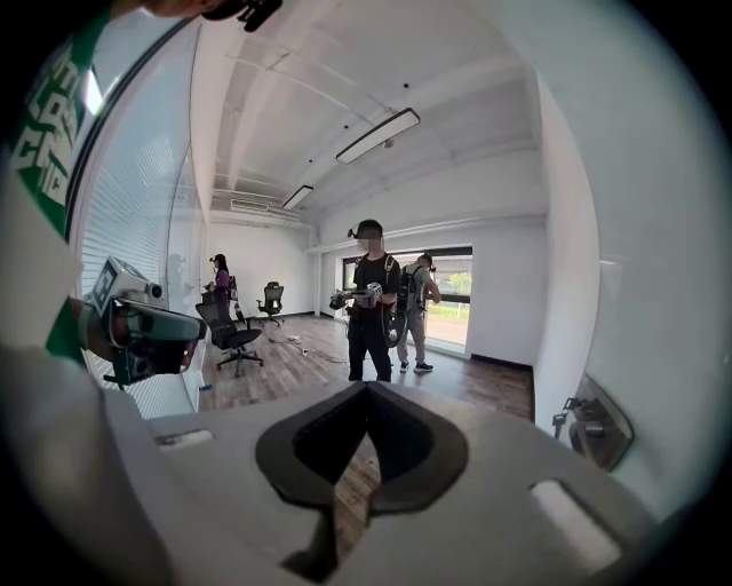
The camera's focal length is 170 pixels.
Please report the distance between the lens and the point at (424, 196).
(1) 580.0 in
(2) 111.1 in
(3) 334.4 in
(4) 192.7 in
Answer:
2
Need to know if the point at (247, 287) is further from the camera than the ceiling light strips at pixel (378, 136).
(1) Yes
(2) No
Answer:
1
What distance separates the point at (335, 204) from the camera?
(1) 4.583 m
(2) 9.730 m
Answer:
1
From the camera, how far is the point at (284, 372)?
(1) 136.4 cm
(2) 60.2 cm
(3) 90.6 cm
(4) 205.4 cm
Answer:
4
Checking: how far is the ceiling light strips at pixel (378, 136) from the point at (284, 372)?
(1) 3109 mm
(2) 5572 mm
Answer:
1
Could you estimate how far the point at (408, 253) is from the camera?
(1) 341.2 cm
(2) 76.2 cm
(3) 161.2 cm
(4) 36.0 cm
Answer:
1
